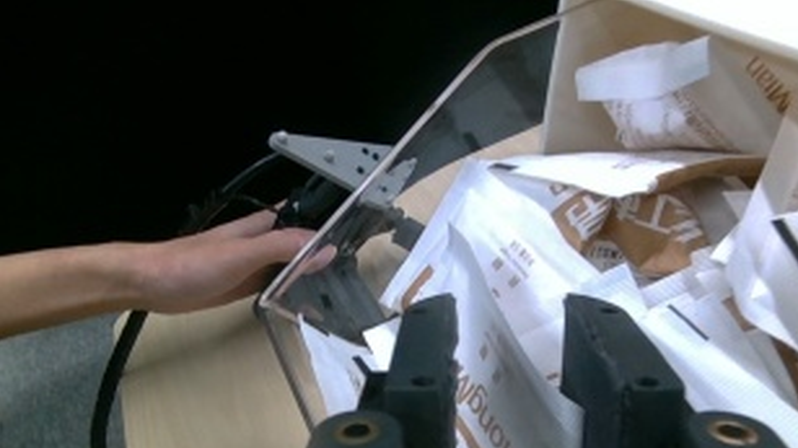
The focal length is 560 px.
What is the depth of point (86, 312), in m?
0.362
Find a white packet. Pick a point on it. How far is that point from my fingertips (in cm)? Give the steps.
Where the fingertips would meet: at (504, 351), depth ≈ 11.2 cm
White packet: at (677, 91), depth ≈ 13.5 cm
Ahead = object depth - fingertip depth = 13.5 - 11.2 = 2.3 cm
Right of the fingertips ≈ 4.4 cm
Down from the fingertips ≈ -6.1 cm
Distance = sqrt(ahead^2 + right^2 + down^2) = sqrt(2.3^2 + 4.4^2 + (-6.1)^2) = 7.9 cm
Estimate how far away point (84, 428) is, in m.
1.304
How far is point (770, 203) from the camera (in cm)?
11.3
